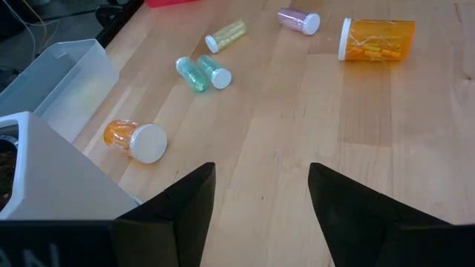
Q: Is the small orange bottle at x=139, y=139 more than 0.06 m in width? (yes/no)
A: no
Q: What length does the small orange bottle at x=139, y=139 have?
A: 0.074 m
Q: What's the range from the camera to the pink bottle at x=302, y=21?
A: 0.334 m
